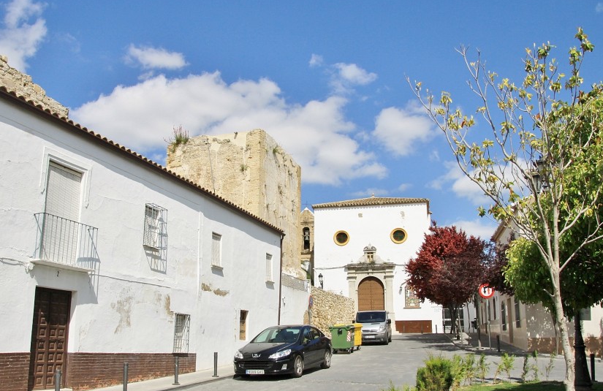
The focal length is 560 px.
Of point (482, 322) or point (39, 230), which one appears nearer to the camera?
point (39, 230)

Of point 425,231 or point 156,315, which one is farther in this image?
point 425,231

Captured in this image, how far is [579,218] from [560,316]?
5.74 ft

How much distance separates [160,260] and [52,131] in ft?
16.0

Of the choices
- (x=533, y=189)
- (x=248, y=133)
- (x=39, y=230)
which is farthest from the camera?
(x=248, y=133)

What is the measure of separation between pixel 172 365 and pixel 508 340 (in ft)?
69.9

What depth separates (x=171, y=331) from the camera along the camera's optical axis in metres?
15.5

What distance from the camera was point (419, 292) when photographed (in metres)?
34.2

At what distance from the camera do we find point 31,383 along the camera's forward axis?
35.9ft

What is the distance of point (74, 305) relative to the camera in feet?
39.1

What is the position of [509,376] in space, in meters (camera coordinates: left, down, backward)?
(-4.97, 4.32, -13.56)

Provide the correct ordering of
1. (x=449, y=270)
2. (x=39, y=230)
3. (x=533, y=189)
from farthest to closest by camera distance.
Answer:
1. (x=449, y=270)
2. (x=39, y=230)
3. (x=533, y=189)

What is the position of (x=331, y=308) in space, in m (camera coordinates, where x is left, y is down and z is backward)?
(-1.70, 6.41, -32.06)

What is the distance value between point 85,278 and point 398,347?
17.6 metres

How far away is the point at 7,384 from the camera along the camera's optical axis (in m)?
9.96

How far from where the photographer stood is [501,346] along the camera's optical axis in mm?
26694

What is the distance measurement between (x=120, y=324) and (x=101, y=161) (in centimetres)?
393

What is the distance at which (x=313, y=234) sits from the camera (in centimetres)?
4937

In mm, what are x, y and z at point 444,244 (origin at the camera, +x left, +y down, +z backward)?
(-8118, 2803, -32473)

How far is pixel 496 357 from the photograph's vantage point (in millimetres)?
20120

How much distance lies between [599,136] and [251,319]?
15.3 m

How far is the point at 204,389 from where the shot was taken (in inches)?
518

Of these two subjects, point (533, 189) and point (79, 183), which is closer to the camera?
point (533, 189)
